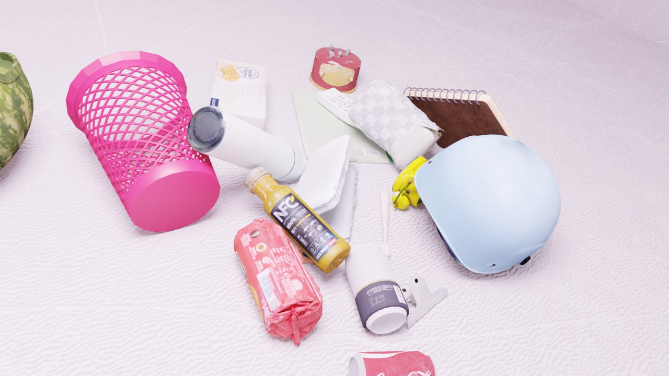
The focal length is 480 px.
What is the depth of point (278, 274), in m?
0.590
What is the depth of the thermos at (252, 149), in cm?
73.7
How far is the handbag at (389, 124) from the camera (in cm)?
93.8
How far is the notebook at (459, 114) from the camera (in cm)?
90.4
